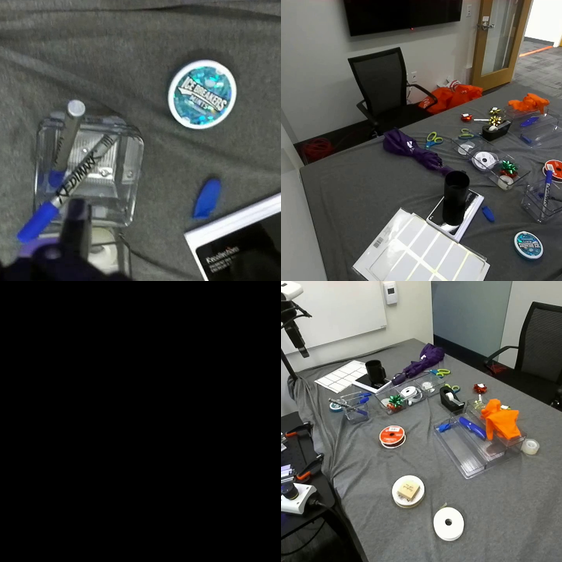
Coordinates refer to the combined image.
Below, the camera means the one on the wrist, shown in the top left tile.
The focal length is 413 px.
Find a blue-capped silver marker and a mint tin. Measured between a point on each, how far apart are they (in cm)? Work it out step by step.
Blue-capped silver marker: at (82, 175), depth ≈ 41.9 cm
Mint tin: at (202, 94), depth ≈ 46.5 cm
Offset across the image ≈ 15.8 cm
Depth offset = 46.5 - 41.9 = 4.6 cm
Total distance = √(offset across the image² + depth offset²) = √(15.8² + 4.6²) = 16.5 cm
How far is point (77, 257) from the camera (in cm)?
11.3
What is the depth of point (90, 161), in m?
0.425
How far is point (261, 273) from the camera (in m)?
0.503
